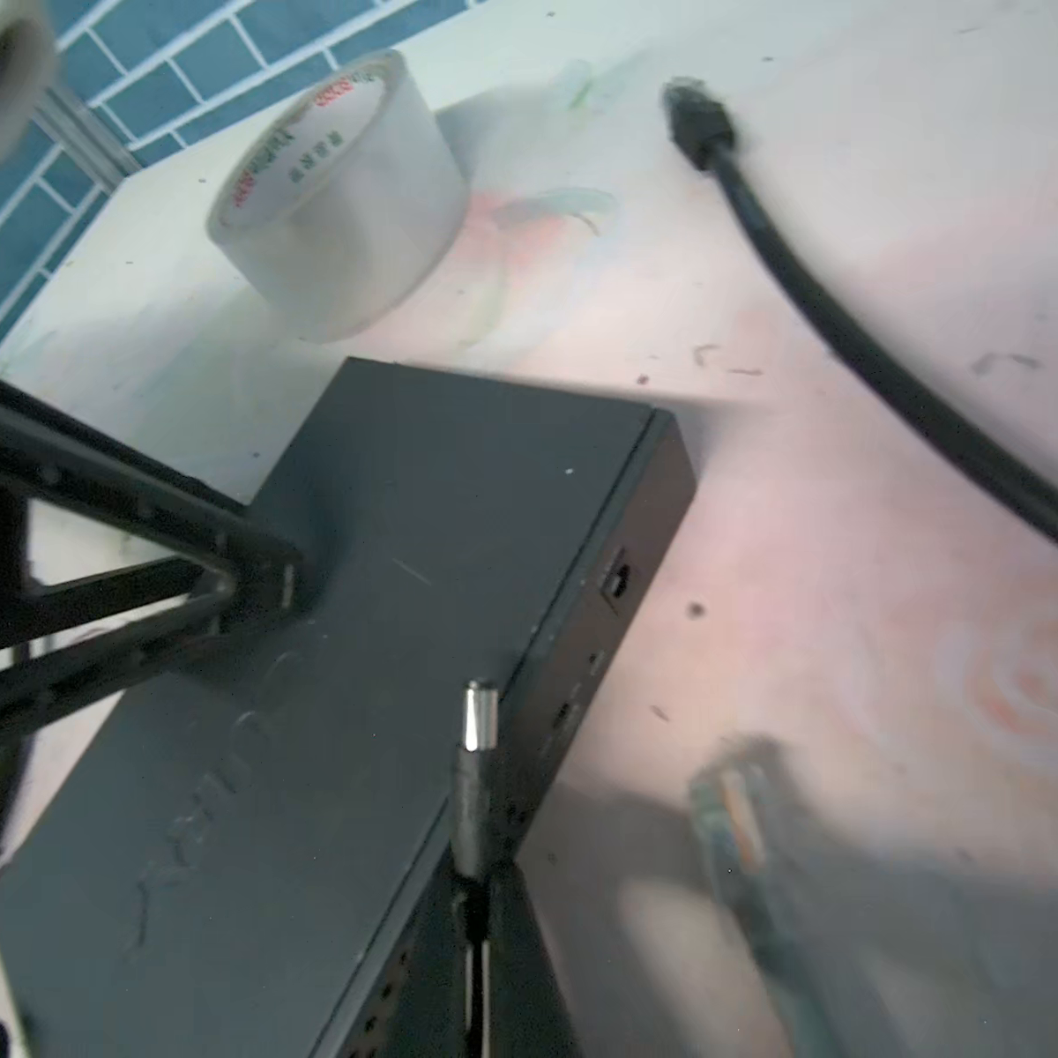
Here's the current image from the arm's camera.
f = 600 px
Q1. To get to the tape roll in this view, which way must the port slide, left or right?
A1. Left.

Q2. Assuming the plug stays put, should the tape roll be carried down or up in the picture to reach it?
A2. Down.

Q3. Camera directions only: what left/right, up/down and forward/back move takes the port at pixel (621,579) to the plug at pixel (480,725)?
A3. Left by 2.7 cm, down by 1.9 cm, back by 2.7 cm.

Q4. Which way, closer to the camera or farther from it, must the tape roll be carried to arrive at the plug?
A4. Closer.

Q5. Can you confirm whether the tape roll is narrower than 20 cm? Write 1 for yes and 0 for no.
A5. 1

